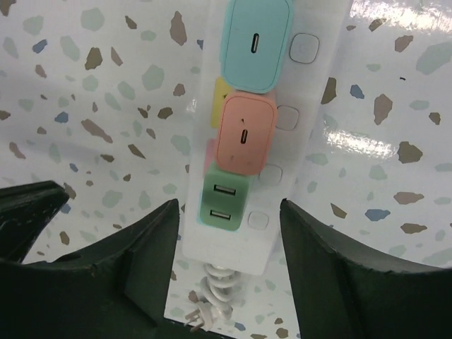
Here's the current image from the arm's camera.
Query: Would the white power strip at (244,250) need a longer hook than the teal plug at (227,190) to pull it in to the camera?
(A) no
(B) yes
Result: (B) yes
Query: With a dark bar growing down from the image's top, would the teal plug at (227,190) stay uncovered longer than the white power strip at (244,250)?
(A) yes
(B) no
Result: (B) no
